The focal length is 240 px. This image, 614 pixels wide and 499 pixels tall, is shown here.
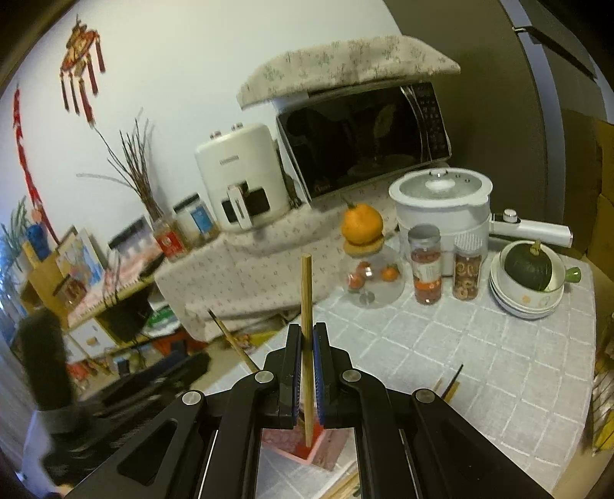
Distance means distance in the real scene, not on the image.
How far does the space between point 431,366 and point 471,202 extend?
28.3 centimetres

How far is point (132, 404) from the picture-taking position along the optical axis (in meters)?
0.10

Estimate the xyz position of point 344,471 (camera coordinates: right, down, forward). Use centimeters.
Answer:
(4.8, 27.2, 23.1)

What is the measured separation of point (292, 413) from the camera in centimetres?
6.9

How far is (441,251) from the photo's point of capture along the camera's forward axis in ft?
1.30

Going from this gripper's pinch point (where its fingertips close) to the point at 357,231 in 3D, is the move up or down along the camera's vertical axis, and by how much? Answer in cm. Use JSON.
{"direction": "up", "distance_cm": 10.4}

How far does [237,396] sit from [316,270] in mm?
647

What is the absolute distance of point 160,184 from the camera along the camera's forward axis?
78.0cm

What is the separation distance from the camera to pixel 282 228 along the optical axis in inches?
25.78

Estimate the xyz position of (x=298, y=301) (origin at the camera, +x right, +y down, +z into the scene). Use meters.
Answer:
(-0.030, 0.096, 0.707)

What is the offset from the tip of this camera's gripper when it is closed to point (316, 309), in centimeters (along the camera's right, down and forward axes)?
(1.7, 5.2, 39.6)

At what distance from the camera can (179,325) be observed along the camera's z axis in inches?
29.37

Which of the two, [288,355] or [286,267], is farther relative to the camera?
[286,267]

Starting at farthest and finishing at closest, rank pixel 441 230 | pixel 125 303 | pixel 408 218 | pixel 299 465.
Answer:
1. pixel 125 303
2. pixel 408 218
3. pixel 441 230
4. pixel 299 465

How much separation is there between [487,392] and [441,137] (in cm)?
63.1

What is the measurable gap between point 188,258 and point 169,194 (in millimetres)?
361

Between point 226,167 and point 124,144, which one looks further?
point 124,144

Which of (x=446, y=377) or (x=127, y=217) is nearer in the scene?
(x=446, y=377)

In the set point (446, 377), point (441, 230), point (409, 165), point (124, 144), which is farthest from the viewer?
point (124, 144)

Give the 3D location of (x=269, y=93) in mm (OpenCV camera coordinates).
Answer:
(-81, -367, 388)

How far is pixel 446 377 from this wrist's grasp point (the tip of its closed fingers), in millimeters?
293

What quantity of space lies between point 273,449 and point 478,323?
379 millimetres

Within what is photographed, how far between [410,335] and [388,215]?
400mm

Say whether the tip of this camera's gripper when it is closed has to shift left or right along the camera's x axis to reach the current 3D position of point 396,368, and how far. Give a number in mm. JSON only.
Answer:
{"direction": "right", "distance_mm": 140}

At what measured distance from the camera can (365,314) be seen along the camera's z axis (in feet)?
1.51

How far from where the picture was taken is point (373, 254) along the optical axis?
0.43 m

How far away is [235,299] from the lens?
726mm
